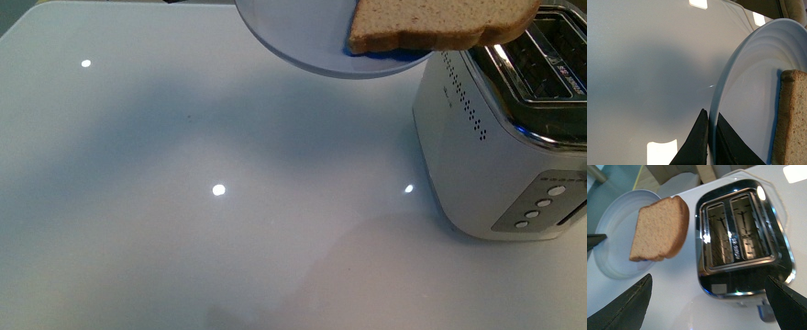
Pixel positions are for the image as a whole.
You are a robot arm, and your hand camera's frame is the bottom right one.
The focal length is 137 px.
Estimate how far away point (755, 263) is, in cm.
21.0
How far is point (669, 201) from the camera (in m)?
0.242
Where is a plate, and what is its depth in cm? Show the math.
Pixel: (612, 232)
Endpoints: (621, 279), (629, 191)
Span in the image = sqrt((629 - 621)^2 + (279 - 191)^2) = 88 px
Physical span ≈ 19.9 cm
Distance from the camera = focal length * physical span / span in the image = 137 * 19.9 / 88 = 31.0 cm
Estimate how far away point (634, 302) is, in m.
0.076
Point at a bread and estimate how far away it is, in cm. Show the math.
Pixel: (661, 228)
Endpoints: (654, 261), (668, 197)
Span in the image = sqrt((668 - 654)^2 + (261 - 197)^2) = 66 px
Physical span ≈ 11.7 cm
Distance from the camera = focal length * physical span / span in the image = 137 * 11.7 / 66 = 24.3 cm
